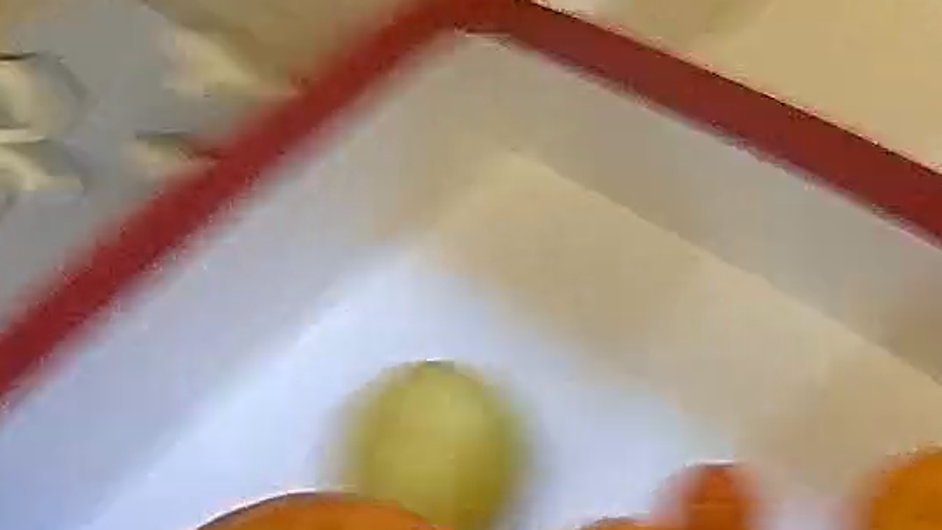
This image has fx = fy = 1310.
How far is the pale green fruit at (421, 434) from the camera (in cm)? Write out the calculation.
True span ≈ 4.3 cm
Edges: (354, 403), (530, 486)
Span in pixels = sqrt((530 - 354)^2 + (486 - 403)^2) = 195 px
Distance = focal length * true span / span in pixels = 1310 * 4.3 / 195 = 28.9 cm
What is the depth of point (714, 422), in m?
0.305
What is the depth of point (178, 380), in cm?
35.9
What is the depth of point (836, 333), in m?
0.306
